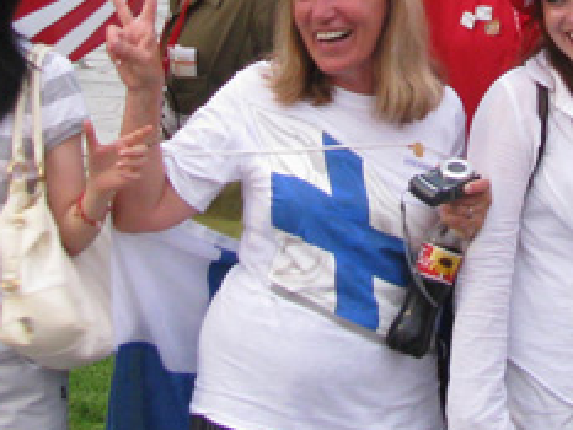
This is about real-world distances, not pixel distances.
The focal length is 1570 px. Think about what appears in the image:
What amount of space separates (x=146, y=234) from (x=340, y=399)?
727 millimetres

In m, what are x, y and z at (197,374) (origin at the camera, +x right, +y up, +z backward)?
(-0.21, -0.38, -3.71)

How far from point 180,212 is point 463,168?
0.68 meters

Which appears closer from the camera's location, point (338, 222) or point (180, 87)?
point (338, 222)

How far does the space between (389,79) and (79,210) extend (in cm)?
77

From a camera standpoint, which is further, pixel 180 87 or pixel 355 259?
pixel 180 87

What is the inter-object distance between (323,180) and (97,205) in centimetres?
51

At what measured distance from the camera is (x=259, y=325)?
3.50m

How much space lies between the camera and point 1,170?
143 inches

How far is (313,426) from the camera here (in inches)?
136

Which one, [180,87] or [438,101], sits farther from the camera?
[180,87]

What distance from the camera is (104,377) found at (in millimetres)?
6457

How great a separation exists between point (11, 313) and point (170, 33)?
1.18 meters

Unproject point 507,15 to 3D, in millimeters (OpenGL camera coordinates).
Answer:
(572, 516, -4078)

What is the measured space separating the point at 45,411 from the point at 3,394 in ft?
0.39

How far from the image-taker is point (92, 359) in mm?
3611

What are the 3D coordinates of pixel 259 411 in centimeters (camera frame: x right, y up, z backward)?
(-6, -43, -347)

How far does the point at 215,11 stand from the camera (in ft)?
14.0

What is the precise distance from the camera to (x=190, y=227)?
3.95 metres

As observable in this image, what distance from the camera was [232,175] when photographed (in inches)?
142

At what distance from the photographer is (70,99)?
3707 millimetres
